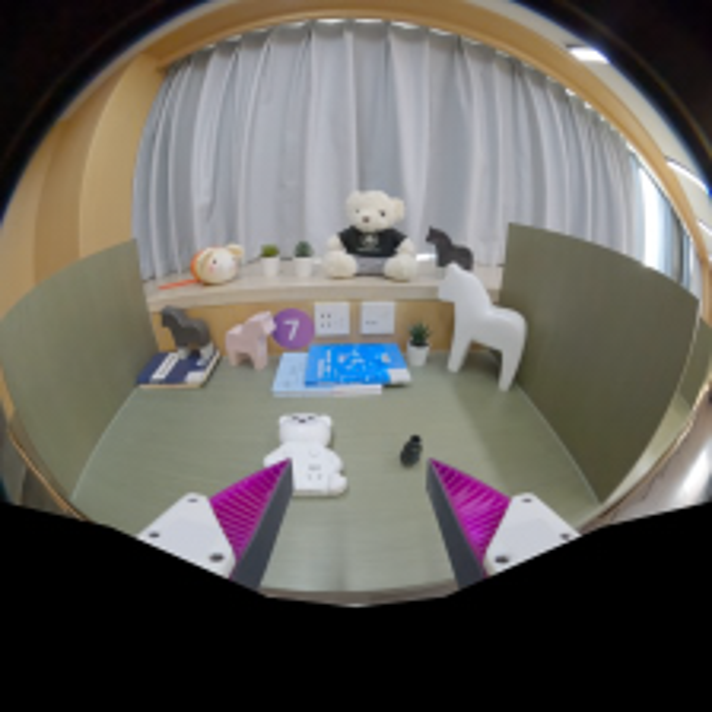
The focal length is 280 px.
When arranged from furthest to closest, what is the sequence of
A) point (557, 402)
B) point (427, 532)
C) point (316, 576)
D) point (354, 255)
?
point (354, 255), point (557, 402), point (427, 532), point (316, 576)

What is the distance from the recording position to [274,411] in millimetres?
553

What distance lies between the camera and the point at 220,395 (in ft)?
1.939

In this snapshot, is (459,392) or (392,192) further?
(392,192)

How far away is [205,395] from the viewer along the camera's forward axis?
23.11 inches

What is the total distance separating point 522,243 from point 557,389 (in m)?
0.353

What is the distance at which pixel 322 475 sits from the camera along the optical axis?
379 millimetres

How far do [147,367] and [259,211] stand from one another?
74.9 cm

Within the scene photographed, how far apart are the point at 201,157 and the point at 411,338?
1073mm

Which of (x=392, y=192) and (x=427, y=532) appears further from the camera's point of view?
(x=392, y=192)

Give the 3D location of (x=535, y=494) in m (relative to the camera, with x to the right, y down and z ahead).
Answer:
(0.300, 0.233, 0.347)

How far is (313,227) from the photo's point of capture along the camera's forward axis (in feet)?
3.134

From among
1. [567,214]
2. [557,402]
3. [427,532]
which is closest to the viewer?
[427,532]

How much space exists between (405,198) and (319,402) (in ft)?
2.640

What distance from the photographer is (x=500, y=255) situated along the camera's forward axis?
3.565 feet

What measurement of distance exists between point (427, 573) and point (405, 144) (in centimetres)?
120.4

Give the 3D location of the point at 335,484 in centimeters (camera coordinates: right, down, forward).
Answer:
(-3.0, 18.5, 36.7)

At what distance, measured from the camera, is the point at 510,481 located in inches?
15.03

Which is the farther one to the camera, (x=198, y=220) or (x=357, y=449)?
(x=198, y=220)

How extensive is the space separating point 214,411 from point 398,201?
699 mm

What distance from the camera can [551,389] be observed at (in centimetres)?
48.5

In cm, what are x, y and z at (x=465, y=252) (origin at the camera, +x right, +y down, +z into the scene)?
(29.7, -27.9, 68.2)

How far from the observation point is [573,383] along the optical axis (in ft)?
1.355
